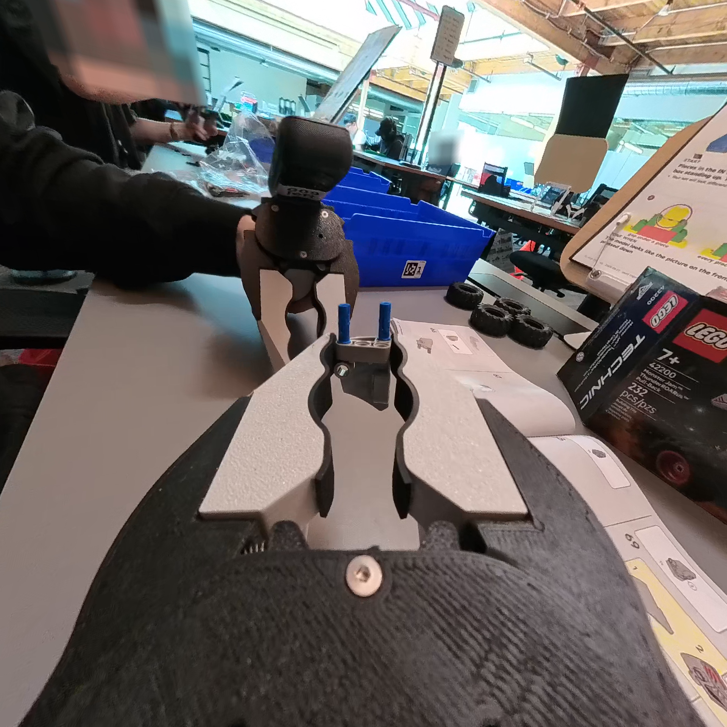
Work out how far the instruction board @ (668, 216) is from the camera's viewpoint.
36.0 cm
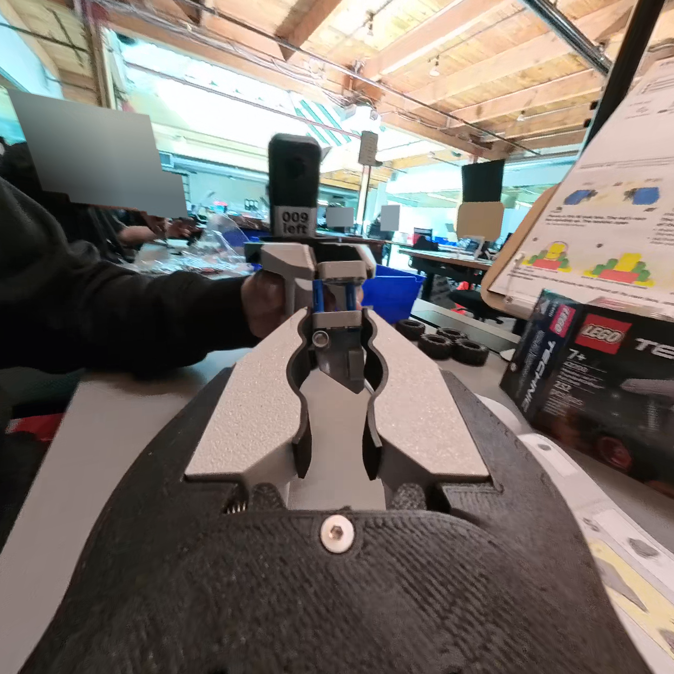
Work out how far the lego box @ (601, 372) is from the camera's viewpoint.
25.9 cm
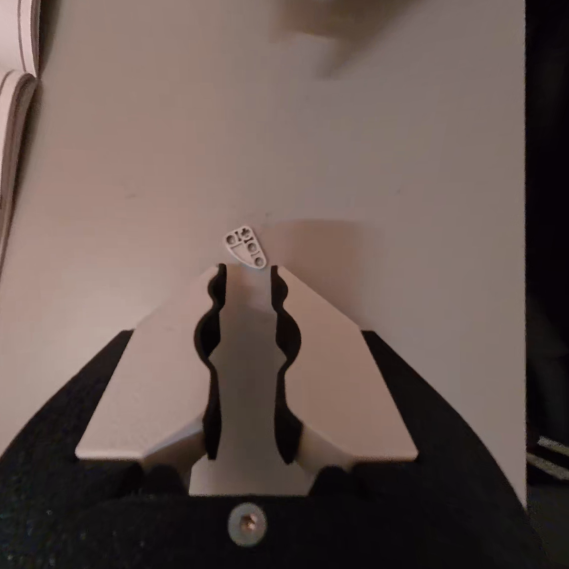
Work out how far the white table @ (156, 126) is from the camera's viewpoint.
16.4 cm
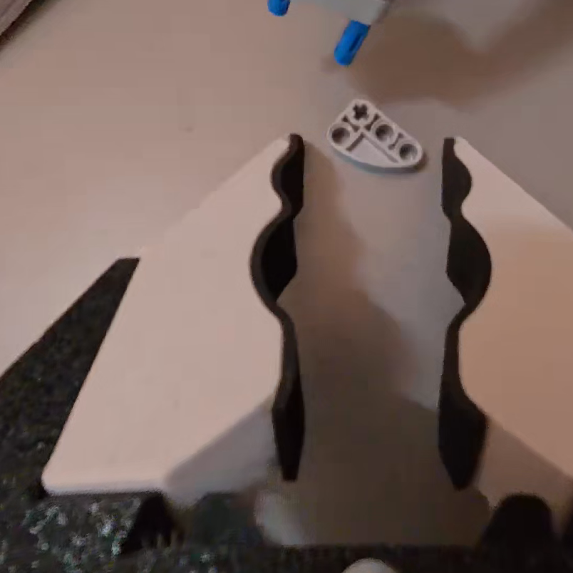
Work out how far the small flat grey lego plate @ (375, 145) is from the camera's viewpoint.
14.8 cm
